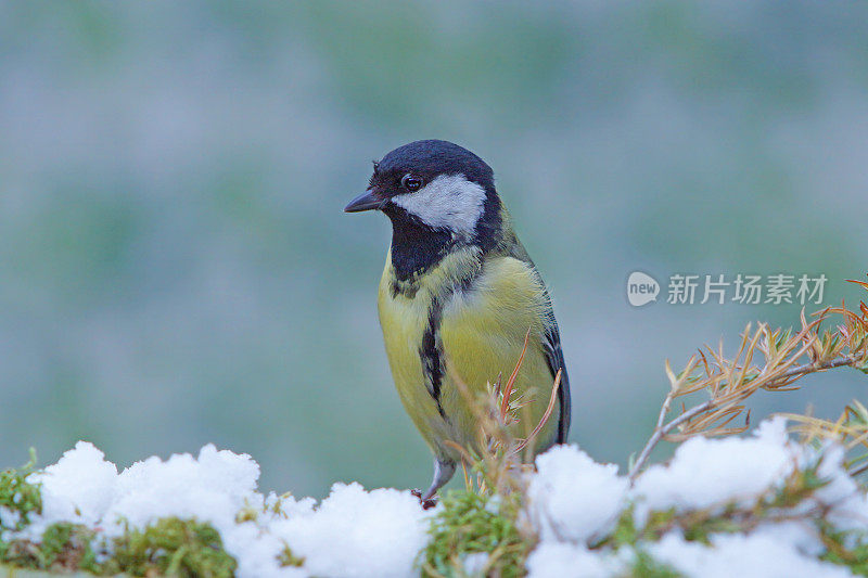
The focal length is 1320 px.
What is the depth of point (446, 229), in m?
0.310
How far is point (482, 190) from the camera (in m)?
0.314
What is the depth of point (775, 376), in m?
0.200
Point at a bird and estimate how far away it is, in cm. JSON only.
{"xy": [461, 299], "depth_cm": 30.2}
